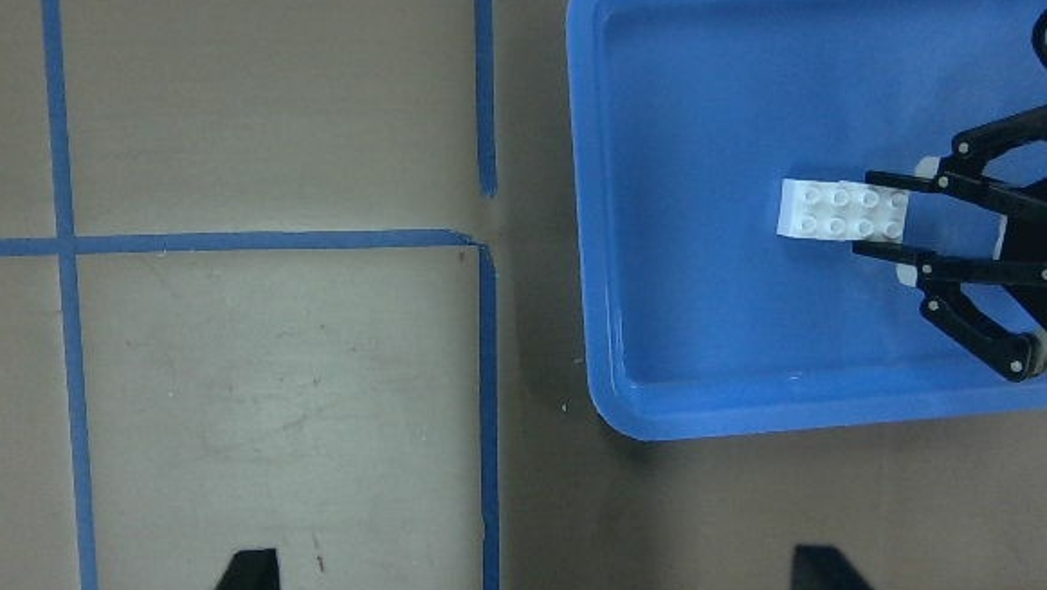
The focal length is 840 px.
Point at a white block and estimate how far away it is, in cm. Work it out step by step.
Position in the image: (817, 208)
Opposite edges: (780, 207), (904, 215)
Size in the image = √((904 − 780)² + (215 − 207)²) = 124 px
Real size ≈ 6.8 cm
Depth = focal length × real size / size in the image = 840 × 6.8 / 124 = 46.1 cm
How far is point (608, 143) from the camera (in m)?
0.48
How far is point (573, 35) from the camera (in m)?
0.44
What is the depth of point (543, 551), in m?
0.50
